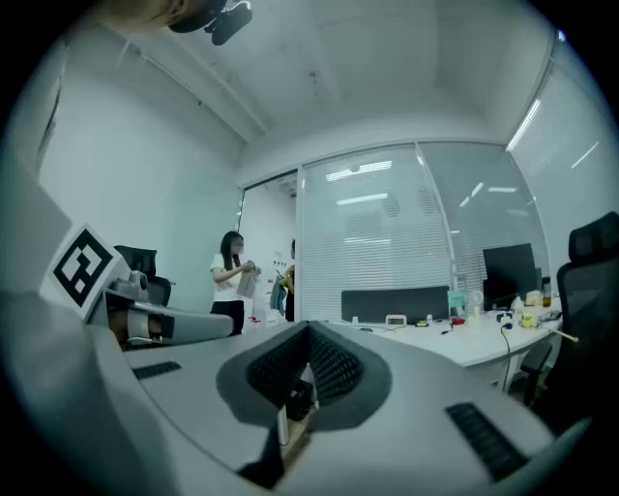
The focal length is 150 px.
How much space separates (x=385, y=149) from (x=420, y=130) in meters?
0.540

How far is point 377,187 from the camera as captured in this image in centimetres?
122.2

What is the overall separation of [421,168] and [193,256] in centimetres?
249.9

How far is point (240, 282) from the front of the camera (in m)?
1.354

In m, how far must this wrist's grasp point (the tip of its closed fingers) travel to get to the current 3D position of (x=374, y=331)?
0.936

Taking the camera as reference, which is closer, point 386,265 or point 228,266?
point 386,265

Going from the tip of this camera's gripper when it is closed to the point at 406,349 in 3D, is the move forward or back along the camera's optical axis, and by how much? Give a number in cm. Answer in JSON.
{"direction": "back", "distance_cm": 4.6}

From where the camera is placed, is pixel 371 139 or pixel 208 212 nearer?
pixel 371 139

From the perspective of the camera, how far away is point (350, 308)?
1.032 m

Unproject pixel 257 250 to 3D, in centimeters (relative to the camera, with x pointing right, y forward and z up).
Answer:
(-85.5, 228.1, -3.0)

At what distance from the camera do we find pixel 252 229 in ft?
7.338

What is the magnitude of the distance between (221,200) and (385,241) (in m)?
1.978

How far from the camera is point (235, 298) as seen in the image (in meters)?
1.295

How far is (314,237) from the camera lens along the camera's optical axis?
1.342m

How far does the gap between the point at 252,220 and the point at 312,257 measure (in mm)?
1452

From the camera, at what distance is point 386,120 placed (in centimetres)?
131.0

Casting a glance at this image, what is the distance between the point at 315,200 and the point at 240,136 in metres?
2.165

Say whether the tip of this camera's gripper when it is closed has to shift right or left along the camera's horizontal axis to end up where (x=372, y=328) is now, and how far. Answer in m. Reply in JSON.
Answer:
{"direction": "right", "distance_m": 0.422}

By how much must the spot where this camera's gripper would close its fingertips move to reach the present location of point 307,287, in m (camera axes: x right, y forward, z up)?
(-0.024, 1.152, -0.287)

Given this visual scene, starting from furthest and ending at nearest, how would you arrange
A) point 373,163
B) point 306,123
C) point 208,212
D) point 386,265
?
point 306,123, point 208,212, point 373,163, point 386,265

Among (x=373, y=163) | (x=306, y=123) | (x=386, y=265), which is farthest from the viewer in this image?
(x=306, y=123)

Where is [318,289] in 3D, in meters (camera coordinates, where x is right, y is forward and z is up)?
(0.069, 1.218, -0.347)

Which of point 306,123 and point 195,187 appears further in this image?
point 306,123

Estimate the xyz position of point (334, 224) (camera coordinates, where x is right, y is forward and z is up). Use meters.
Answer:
(0.214, 1.302, 0.221)

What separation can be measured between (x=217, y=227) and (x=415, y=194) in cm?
216.4

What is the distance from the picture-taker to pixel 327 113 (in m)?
1.676

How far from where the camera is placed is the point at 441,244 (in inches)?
36.26
